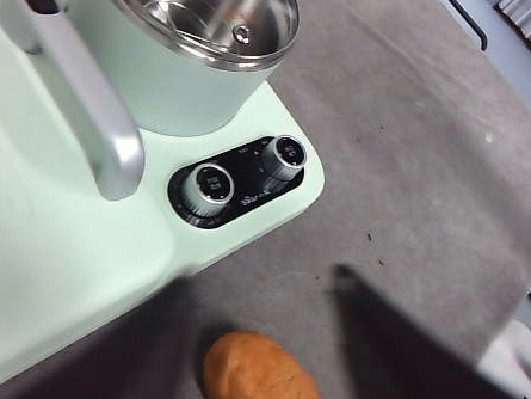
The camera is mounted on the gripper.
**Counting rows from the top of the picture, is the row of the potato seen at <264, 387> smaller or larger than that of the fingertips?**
larger

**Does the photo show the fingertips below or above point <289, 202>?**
below

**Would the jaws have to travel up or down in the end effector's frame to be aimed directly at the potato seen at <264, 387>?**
down

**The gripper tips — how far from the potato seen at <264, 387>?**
0.251 metres

